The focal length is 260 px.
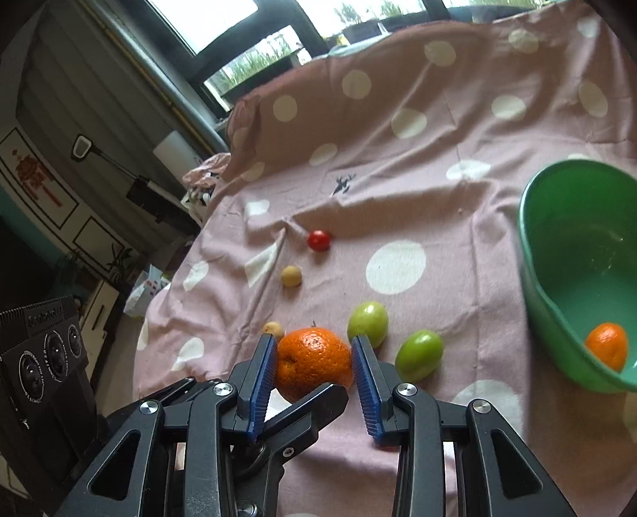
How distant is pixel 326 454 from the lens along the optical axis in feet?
0.481

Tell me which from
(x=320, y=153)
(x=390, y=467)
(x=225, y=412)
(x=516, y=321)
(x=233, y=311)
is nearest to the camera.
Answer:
(x=225, y=412)

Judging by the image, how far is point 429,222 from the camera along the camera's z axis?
0.897 ft

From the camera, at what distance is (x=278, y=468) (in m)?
0.065

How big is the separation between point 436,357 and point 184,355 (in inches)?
13.79

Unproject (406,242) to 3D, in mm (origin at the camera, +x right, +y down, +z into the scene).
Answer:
(100, -19, 282)

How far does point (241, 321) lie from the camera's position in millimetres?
283

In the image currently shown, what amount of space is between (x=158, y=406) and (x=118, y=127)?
67.09 inches

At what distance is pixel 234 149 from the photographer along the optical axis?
2.090 ft

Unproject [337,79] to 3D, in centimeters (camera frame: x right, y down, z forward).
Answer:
(4.3, -39.8, 46.7)

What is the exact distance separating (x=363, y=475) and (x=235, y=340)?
197mm

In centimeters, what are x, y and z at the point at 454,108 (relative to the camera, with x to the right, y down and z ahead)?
(23.9, -27.1, 35.3)

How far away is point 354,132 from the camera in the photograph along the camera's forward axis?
0.487 meters

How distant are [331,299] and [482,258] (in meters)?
0.166

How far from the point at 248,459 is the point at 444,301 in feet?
0.661

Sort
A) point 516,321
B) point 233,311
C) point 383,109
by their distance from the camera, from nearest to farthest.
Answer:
point 516,321
point 233,311
point 383,109

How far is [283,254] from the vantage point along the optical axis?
1.136ft

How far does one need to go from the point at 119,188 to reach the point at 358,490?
2.131 m

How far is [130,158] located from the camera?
1.190 m

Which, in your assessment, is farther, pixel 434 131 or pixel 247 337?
pixel 434 131

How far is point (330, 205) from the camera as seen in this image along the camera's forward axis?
342mm

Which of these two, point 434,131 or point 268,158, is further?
point 268,158

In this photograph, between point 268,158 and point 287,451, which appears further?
point 268,158
